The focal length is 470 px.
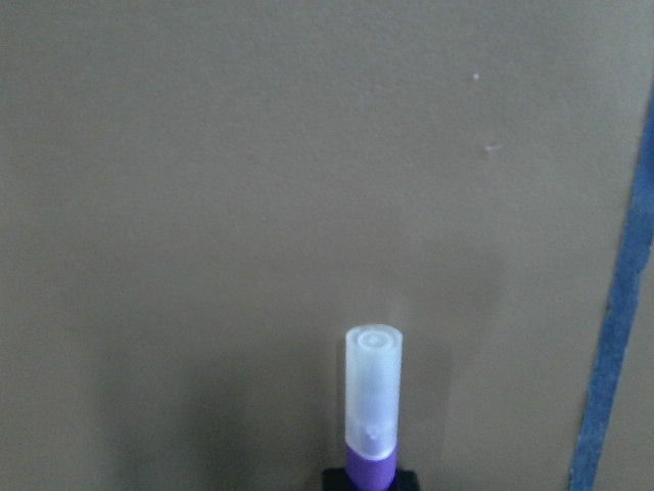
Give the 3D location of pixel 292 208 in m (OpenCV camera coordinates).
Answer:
(-0.010, -0.010, 0.129)

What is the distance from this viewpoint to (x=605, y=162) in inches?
5.08

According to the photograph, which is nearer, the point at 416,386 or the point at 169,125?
the point at 169,125

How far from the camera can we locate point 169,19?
4.41 inches

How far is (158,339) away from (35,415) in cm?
4.9

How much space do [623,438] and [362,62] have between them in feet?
0.50

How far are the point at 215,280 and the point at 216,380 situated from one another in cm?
3.3

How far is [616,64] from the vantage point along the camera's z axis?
12.1 centimetres

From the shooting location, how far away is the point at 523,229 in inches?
5.29

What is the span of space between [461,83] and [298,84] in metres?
0.04

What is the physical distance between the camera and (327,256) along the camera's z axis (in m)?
0.13

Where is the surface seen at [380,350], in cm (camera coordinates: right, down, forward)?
(1.5, 3.0, 13.1)

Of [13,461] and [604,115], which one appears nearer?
[604,115]

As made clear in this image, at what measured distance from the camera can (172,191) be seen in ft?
0.41

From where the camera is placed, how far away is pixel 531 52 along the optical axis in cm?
11.8

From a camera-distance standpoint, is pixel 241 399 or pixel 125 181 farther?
pixel 241 399

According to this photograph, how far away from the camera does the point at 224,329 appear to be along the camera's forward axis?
14.0 centimetres

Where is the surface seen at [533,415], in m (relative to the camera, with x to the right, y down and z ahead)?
(0.068, 0.057, 0.156)

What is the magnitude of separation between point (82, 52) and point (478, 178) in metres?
0.10

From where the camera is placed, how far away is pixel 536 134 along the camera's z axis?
0.411ft

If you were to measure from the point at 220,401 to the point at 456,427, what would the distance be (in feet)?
0.25
